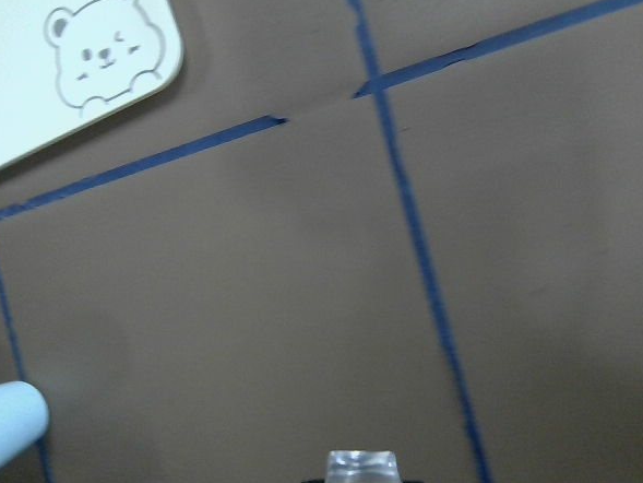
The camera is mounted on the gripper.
The camera is separated from the spot at pixel (324, 360) by 0.39 metres.
In terms of distance to the camera, between the spot at pixel (324, 341) and the spot at pixel (6, 91) the larger belongs to the spot at pixel (6, 91).
Looking through the camera, the spot at pixel (411, 457) is about 0.38 metres away.
In camera coordinates, the spot at pixel (139, 233) has a depth of 0.43 metres.
Of the spot at pixel (306, 390) and the spot at pixel (598, 40), nearest the camera position is the spot at pixel (598, 40).
The real-world distance between the spot at pixel (598, 40) and the spot at pixel (324, 341) is approximately 0.28 metres.
